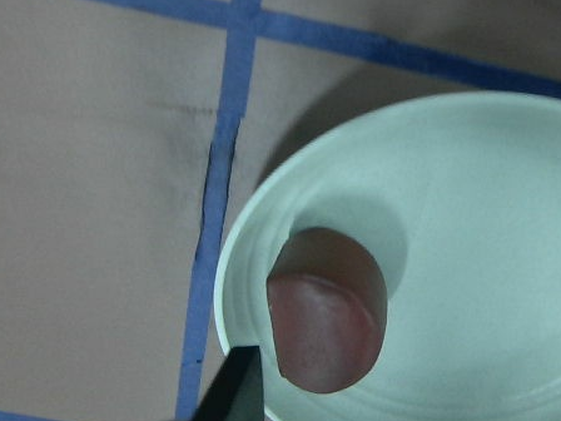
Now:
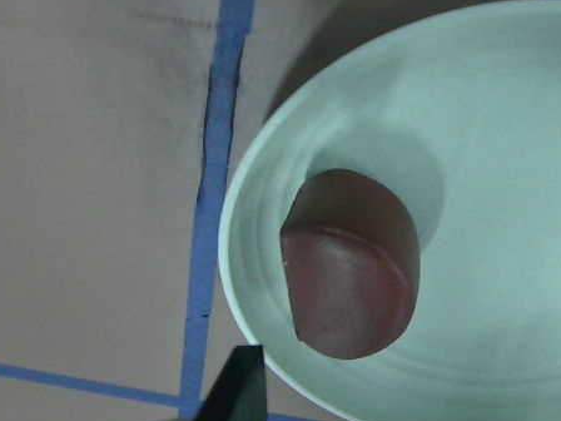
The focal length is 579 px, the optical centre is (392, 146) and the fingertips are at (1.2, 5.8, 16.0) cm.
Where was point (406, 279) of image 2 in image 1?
[373, 319]
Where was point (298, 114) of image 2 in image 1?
[284, 182]
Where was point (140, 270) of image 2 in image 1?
[142, 319]
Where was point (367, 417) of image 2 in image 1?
out of view
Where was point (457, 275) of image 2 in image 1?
[422, 318]
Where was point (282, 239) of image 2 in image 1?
[268, 287]
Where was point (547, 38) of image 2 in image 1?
[485, 119]
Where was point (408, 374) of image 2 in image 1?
[381, 411]
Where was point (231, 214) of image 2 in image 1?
[225, 266]
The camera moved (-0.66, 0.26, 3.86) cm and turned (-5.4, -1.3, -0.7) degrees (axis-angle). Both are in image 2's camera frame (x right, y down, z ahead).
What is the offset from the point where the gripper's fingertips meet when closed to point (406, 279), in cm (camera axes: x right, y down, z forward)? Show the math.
In image 1: (373, 319)
Lens distortion: small
With the camera's turn undone = (373, 319) rotated by (5.4, 1.3, 0.7) degrees = (385, 261)
Shift in x = 385 − 406 = -21 px
Pixels from centre = 385 − 392 = -7 px
Depth = (focal length × move right − pixels from centre × move ahead) ÷ shift = (579 × (-0.66) − (-7) × 3.86) ÷ (-21) = (-382.14 − (-27.02)) ÷ (-21) = -355.12 ÷ (-21) = 16.9 cm
Right of the camera = (x − centre x) × depth ÷ focal length = (406 − 392) × 16.9 ÷ 579 = 0.4 cm
Down from the camera = (y − centre y) × depth ÷ focal length = (279 − 146) × 16.9 ÷ 579 = 3.9 cm
From the fingertips = (right, down, depth) − fingertips = (0.4, 3.9, 16.9) − (1.2, 5.8, 16.0) = (-0.8, -1.9, 0.9) cm
If I closed now, would that point be between the fingertips? no
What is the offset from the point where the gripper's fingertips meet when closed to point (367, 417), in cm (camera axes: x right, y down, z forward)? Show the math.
In image 1: out of view, so can't triangulate
Depth ≈ 24.2 cm
Right of the camera = (x − centre x) × depth ÷ focal length = (367 − 392) × 24.2 ÷ 579 = -1.0 cm
Down from the camera = (y − centre y) × depth ÷ focal length = (417 − 146) × 24.2 ÷ 579 = 11.3 cm
From the fingertips = (right, down, depth) − fingertips = (-1.0, 11.3, 24.2) − (1.2, 5.8, 16.0) = (-2.2, 5.5, 8.2) cm
If I closed now, would that point be between the fingertips? no
